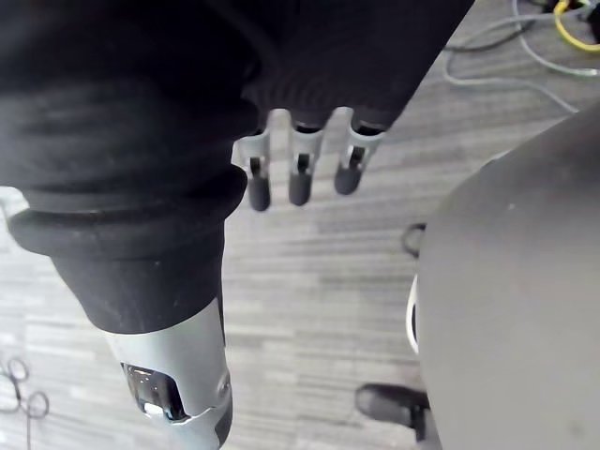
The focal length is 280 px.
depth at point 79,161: 44 mm
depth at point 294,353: 649 mm
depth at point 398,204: 578 mm
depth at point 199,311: 71 mm
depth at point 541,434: 115 mm
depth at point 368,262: 597 mm
